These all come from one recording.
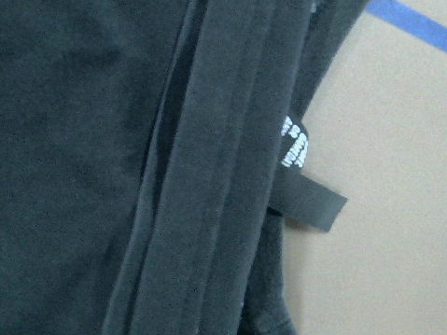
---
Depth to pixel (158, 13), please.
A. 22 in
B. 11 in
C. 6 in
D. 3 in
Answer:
C
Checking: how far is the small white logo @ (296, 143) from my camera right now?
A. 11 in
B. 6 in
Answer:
B
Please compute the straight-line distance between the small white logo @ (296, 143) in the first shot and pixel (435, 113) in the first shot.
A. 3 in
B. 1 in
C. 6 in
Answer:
A
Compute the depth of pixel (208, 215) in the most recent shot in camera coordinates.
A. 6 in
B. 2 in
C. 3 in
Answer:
A
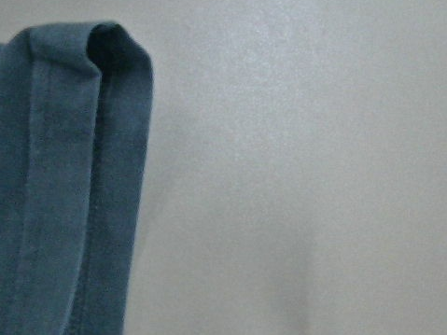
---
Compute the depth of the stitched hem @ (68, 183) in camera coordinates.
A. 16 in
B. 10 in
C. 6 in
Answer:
C
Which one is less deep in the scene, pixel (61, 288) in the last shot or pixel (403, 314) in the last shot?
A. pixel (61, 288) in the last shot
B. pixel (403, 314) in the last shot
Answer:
A
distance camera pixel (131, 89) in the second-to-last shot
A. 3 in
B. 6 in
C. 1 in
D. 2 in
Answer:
B
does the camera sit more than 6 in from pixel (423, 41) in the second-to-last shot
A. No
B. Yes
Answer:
B
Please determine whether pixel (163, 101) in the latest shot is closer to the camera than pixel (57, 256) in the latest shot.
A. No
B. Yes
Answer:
A
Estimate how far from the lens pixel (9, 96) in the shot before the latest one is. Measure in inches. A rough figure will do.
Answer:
5 in
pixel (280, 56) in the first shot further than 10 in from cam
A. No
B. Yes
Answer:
A
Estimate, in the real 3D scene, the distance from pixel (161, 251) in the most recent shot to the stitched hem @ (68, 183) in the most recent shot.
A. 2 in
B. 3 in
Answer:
A
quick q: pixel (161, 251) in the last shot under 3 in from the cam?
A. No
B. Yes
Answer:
A
